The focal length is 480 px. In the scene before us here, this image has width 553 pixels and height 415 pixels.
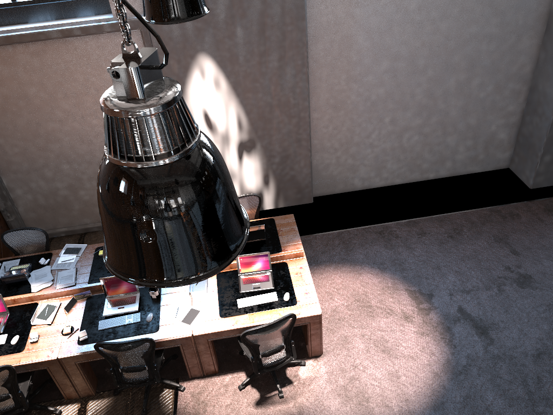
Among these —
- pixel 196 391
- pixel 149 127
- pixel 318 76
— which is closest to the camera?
pixel 149 127

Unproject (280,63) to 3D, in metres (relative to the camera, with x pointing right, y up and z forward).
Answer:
(0.05, 1.85, 6.17)

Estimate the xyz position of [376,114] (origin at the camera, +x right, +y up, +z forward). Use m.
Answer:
(1.50, 1.40, 7.19)

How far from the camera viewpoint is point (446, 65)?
6.89 metres

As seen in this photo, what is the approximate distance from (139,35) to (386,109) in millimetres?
3624

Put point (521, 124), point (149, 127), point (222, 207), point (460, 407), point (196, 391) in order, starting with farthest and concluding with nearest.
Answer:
1. point (521, 124)
2. point (196, 391)
3. point (460, 407)
4. point (222, 207)
5. point (149, 127)

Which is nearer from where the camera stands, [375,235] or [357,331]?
[357,331]

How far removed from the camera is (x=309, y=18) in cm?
621

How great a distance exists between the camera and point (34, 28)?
5.80 metres

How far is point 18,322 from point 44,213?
252 centimetres

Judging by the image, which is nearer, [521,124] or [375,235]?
[375,235]

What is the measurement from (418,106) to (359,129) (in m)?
0.94

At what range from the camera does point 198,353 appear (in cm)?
517

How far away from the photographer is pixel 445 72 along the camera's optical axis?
6955mm

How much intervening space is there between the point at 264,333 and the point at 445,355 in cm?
222

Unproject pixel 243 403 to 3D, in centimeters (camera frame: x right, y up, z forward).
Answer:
(-35, -208, 510)

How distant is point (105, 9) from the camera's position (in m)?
5.95

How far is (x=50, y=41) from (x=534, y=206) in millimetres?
7160

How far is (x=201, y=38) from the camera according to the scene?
583 centimetres

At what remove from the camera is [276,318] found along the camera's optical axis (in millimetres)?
5048

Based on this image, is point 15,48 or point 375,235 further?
point 375,235

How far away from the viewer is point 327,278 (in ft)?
21.2

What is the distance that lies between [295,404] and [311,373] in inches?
16.3
